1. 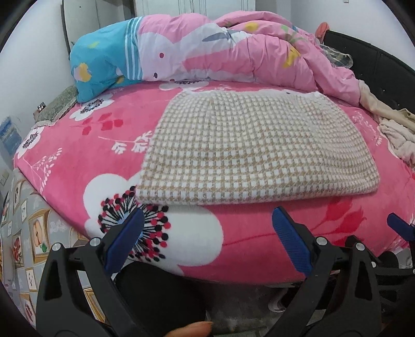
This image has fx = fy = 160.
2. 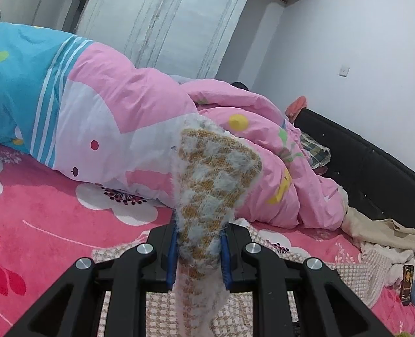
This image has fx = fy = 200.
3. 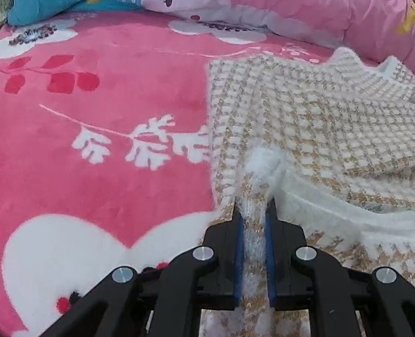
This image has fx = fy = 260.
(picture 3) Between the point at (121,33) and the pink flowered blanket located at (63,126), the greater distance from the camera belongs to the point at (121,33).
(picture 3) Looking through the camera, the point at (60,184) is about 7.1 in away.
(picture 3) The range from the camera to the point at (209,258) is 3.1 in.
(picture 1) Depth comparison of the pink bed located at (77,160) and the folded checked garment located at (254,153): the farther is the pink bed.
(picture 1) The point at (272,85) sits 20.1 in from the camera.
